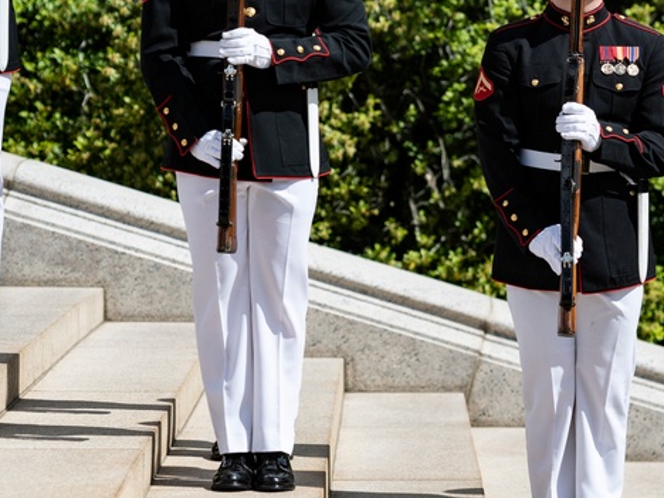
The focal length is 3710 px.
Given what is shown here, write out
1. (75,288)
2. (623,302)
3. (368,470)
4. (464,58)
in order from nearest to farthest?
(623,302), (368,470), (75,288), (464,58)

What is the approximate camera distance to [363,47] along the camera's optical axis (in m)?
12.1

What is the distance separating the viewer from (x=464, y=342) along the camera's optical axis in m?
17.6

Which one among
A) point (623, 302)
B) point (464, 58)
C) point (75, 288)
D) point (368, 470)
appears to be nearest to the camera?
point (623, 302)

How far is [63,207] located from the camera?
17.9 metres

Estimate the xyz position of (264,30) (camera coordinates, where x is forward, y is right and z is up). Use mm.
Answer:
(11795, -214, 695)

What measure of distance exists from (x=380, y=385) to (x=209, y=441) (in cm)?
420

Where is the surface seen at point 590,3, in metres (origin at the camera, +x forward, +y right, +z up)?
(11.96, 0.84, 0.79)

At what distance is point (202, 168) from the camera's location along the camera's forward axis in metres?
11.7

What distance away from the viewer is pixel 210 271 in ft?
38.7

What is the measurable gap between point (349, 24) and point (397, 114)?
2065 cm

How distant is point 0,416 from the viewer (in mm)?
12359

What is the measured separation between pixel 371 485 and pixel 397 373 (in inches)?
144

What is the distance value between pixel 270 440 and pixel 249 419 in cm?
15

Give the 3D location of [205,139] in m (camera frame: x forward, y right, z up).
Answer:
(11.52, -0.39, 0.34)

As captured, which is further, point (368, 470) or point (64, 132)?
point (64, 132)

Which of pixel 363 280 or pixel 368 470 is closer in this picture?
pixel 368 470

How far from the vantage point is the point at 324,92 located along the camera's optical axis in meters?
30.7

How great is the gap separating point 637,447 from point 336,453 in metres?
2.83

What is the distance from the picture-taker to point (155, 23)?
1188 centimetres

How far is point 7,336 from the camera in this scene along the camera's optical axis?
45.9ft

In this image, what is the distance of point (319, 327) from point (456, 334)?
663mm

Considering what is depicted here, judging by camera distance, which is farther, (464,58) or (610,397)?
(464,58)
